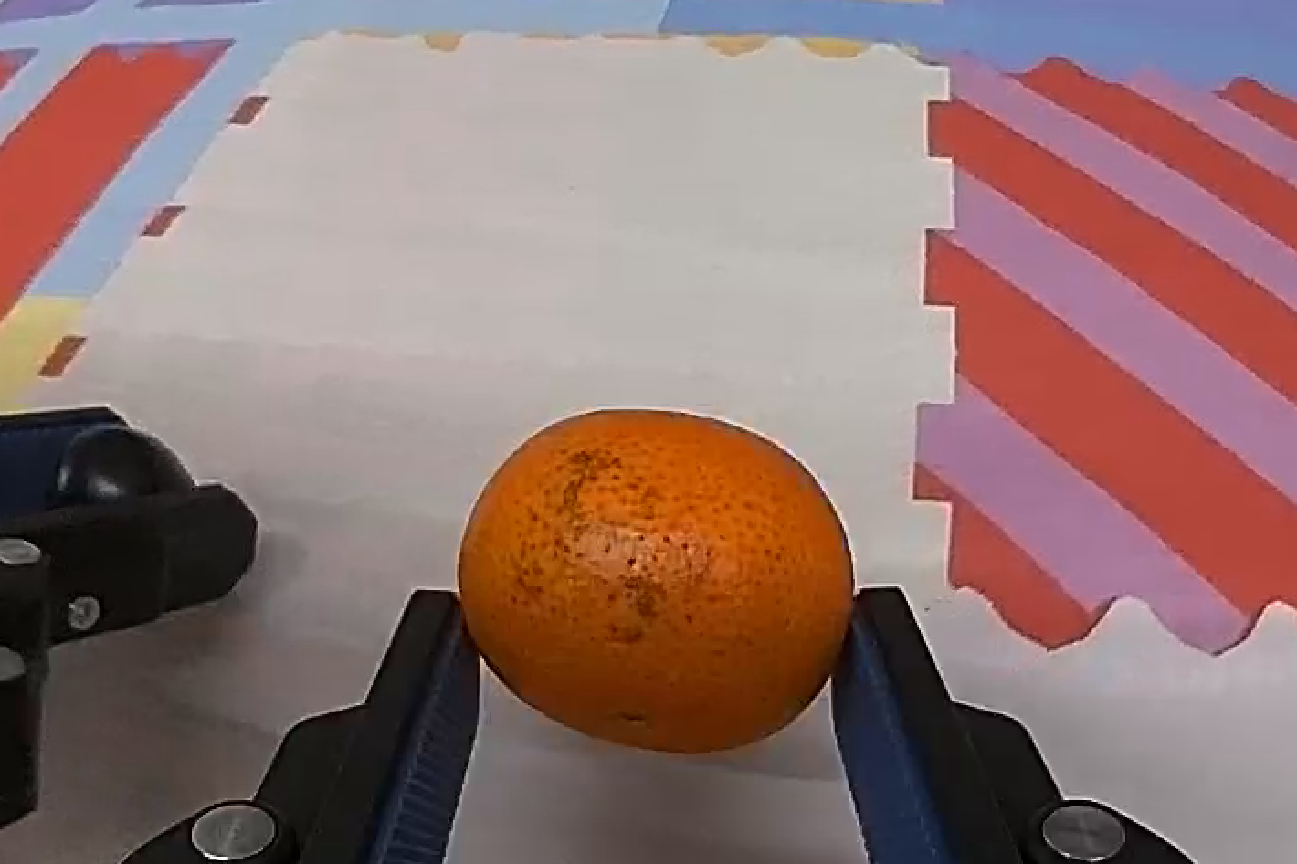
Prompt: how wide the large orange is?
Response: approximately 1.5 in

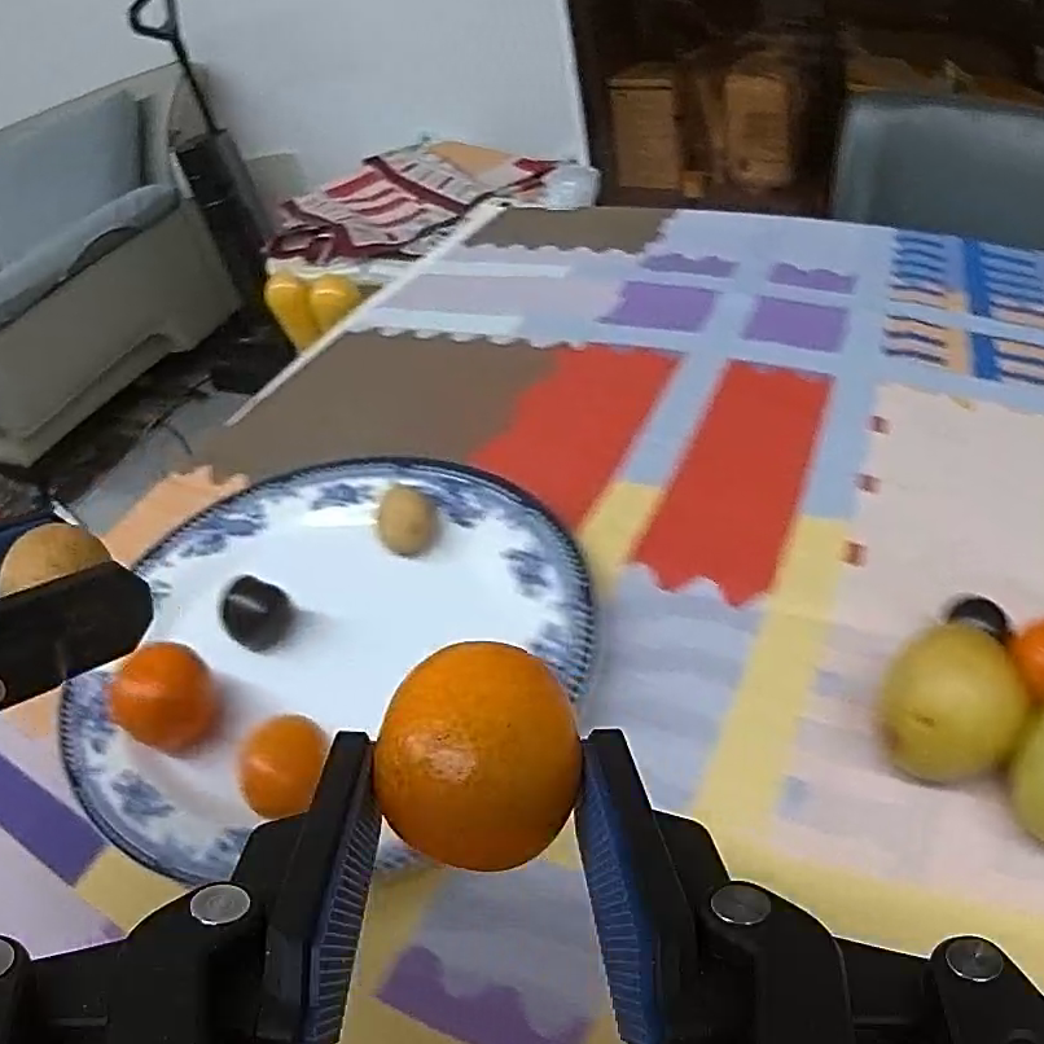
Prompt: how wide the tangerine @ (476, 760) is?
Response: approximately 1.1 in

